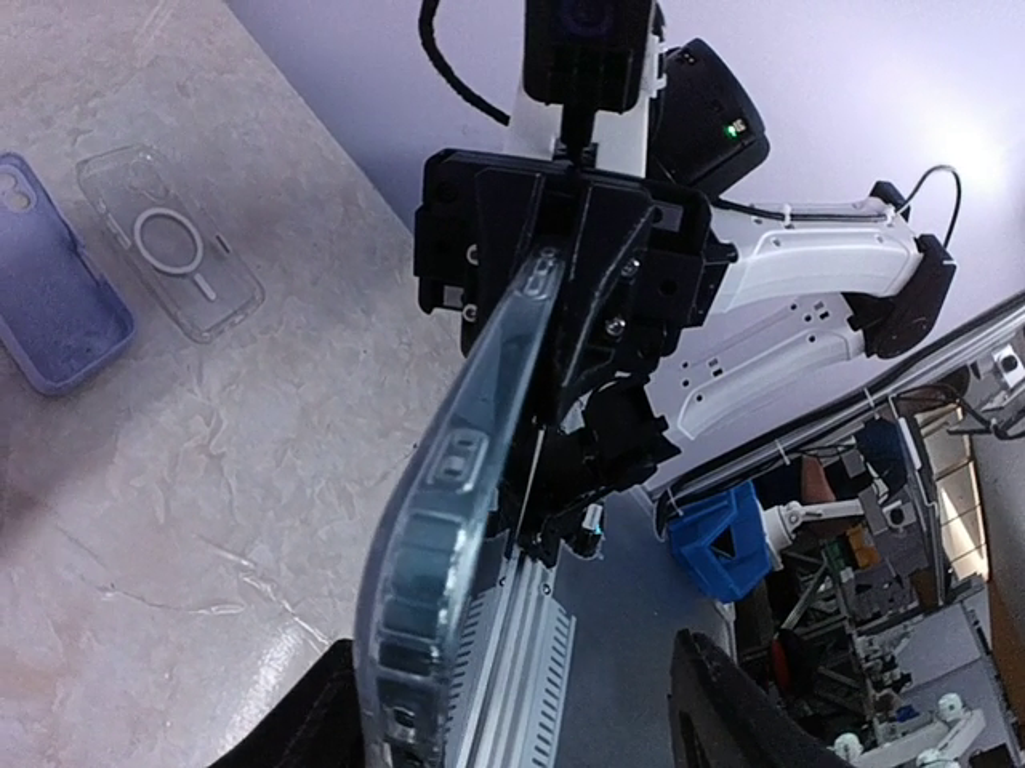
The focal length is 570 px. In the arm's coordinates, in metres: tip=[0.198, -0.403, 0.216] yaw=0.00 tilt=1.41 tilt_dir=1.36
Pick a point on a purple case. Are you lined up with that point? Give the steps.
Purple case: pixel (48, 280)
Where the gripper would land, going straight down: (150, 729)
Gap right in the image ~ -0.153 m
Gap up in the image ~ 0.177 m
Image right, in the arm's axes = (cos(yaw), sin(yaw)) = (cos(0.00), sin(0.00)) = (1.000, 0.000)
Image up, in the arm's axes = (-sin(yaw), cos(yaw)) = (0.000, 1.000)
Move = gap right * image right + gap up * image up = -0.153 * (1.000, 0.000) + 0.177 * (0.000, 1.000) = (-0.153, 0.177) m
Target = tip + move = (0.198, -0.403) + (-0.153, 0.177) = (0.045, -0.226) m
Distance to move = sqrt((-0.153)**2 + 0.177**2) = 0.234 m
Lined up (within 0.02 m)? 0.234 >= 0.02, so no
